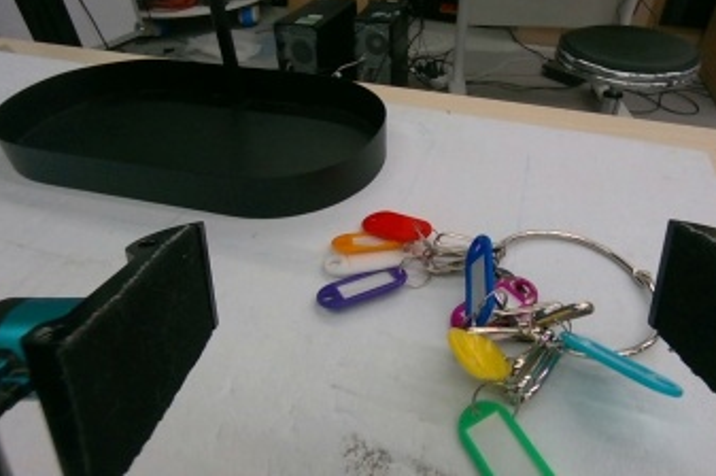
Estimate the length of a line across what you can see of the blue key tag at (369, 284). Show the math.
True size ≈ 4.6 cm
Endpoints: (320, 301), (404, 273)
Size in the image = √((404 − 320)² + (301 − 273)²) = 89 px
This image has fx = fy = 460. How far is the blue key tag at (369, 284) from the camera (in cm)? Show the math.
Depth = focal length × true size / size in the image = 460 × 4.6 / 89 = 23.8 cm
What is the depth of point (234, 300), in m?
0.233
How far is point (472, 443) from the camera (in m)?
0.175
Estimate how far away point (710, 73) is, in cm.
196.6
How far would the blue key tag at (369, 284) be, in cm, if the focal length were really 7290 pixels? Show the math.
Depth = focal length × true size / size in the image = 7290 × 4.6 / 89 = 376.8 cm
